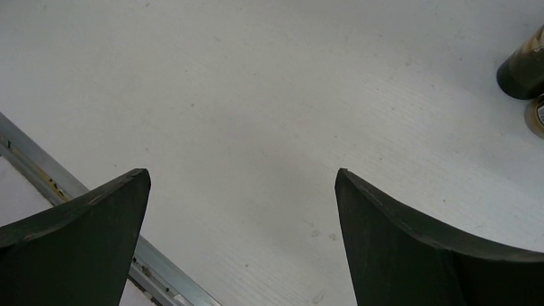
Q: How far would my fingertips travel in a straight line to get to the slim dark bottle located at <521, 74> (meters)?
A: About 0.276m
